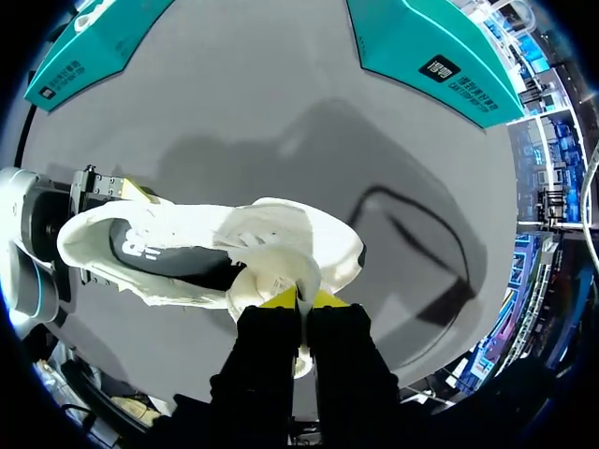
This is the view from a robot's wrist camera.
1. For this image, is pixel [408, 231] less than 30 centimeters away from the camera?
Yep
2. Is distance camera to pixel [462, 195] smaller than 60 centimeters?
Yep
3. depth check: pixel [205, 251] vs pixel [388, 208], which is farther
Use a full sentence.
In terms of distance to the camera, between pixel [205, 251] and pixel [388, 208] the larger belongs to pixel [388, 208].
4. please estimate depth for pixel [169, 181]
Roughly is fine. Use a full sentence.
In this image, the depth of pixel [169, 181] is roughly 19 centimeters.
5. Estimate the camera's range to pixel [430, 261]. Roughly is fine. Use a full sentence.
From where the picture was taken, pixel [430, 261] is about 26 centimeters away.
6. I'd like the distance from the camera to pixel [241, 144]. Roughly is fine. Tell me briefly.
The depth of pixel [241, 144] is 21 centimeters.
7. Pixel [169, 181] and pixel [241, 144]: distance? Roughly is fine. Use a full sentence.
Measured in 3D, the distance from pixel [169, 181] to pixel [241, 144] is 10 centimeters.
